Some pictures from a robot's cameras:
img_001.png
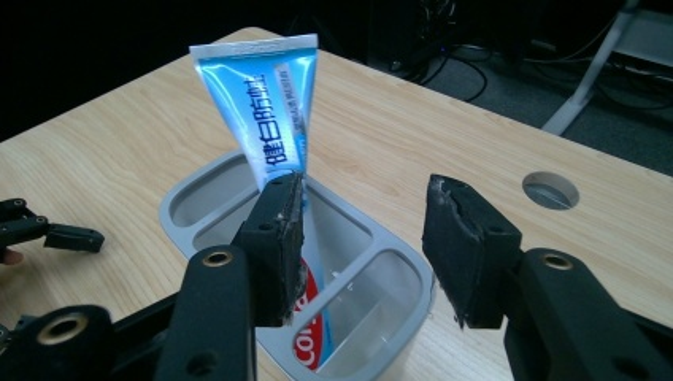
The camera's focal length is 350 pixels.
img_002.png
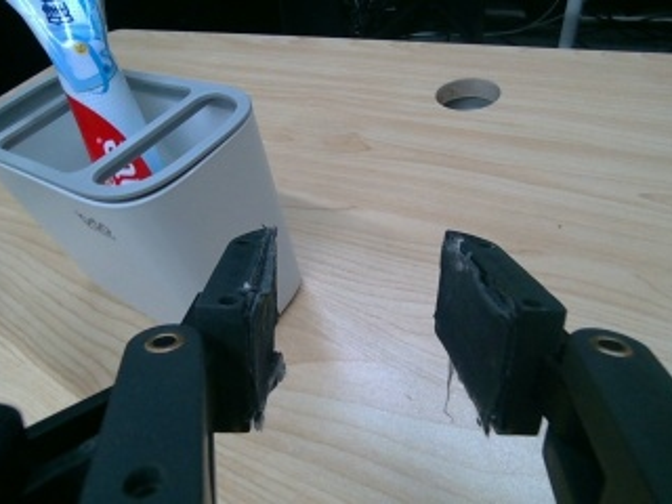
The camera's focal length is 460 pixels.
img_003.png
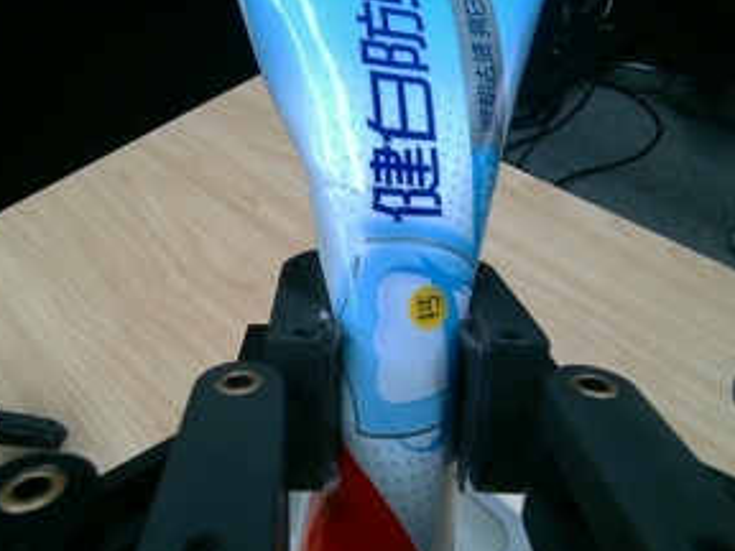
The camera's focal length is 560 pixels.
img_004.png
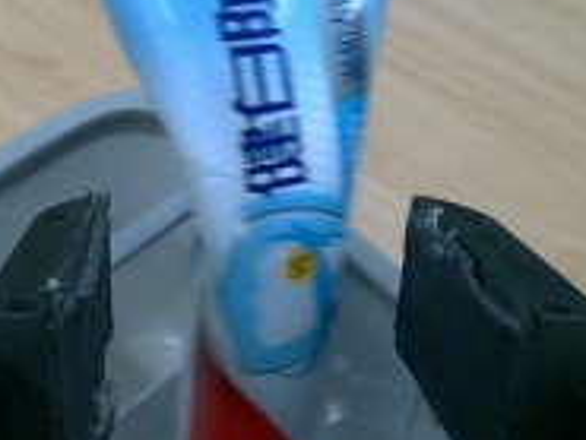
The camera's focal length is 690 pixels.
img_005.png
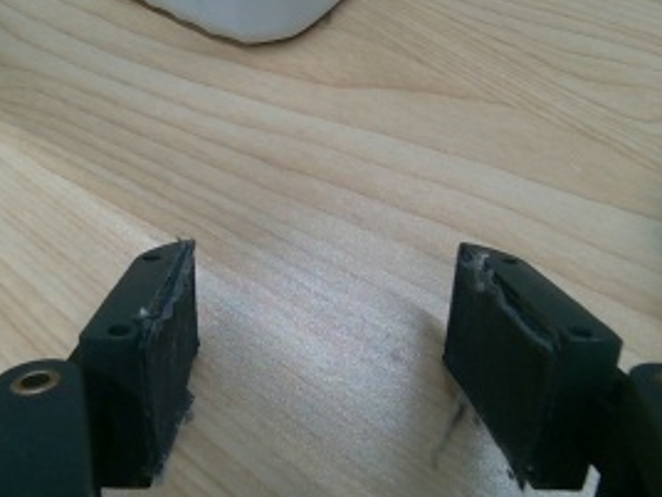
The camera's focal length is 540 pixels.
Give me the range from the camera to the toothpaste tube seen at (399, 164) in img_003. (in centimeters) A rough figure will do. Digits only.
8

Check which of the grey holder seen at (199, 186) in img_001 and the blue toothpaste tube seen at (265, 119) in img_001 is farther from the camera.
grey holder

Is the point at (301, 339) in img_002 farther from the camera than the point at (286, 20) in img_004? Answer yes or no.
Yes.

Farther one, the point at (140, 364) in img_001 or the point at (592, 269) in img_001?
point at (592, 269) in img_001

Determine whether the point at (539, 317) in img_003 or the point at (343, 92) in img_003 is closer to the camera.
point at (343, 92) in img_003

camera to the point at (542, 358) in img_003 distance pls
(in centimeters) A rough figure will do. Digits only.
8

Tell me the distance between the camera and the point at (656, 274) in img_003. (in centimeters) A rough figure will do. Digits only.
39

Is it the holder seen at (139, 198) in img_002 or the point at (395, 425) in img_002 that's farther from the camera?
point at (395, 425) in img_002

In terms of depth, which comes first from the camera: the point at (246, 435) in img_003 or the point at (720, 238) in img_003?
point at (246, 435) in img_003

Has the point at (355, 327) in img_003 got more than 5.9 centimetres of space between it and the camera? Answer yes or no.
Yes.

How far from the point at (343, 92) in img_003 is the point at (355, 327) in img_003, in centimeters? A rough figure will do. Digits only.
3

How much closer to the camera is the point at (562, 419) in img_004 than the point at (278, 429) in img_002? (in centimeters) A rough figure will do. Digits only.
13

